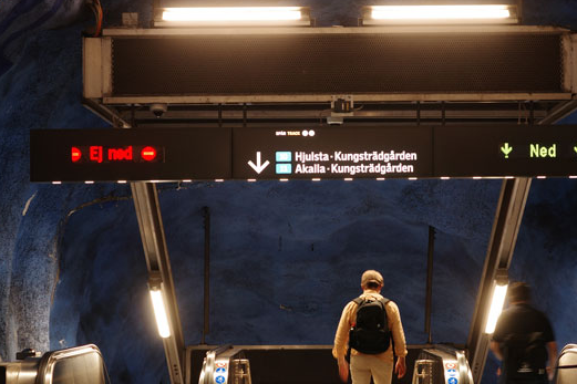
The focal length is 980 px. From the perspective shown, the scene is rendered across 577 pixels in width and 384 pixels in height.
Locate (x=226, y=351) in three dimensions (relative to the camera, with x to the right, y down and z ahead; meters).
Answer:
(-0.54, 1.38, 8.47)

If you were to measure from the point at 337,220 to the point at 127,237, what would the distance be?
372 cm

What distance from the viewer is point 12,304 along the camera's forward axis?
33.8 feet

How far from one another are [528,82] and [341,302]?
1254 cm

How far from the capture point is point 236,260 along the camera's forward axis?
1838 cm

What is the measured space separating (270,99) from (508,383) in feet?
9.76

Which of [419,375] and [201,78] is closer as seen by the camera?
[201,78]

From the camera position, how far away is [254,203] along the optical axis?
1642 centimetres

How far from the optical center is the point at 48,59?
31.6 feet

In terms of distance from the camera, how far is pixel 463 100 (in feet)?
25.4

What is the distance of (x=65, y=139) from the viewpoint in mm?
7245

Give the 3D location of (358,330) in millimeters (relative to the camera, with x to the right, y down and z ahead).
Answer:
(567, 1124, 7920)

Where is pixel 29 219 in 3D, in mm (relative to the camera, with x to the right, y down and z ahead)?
(-2867, 307, 10874)

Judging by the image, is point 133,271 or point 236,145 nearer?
point 236,145

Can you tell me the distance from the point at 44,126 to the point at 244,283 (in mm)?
8823

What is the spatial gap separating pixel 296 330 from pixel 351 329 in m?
12.6

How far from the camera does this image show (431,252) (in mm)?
13225

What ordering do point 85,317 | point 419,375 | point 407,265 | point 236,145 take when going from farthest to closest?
point 407,265
point 85,317
point 419,375
point 236,145

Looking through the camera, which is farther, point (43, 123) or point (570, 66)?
point (43, 123)

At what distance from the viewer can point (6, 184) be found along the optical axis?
991cm

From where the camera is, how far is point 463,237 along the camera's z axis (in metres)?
16.2

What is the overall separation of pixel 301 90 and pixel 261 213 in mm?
9157

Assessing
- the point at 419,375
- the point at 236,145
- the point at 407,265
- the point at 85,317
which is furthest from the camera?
the point at 407,265
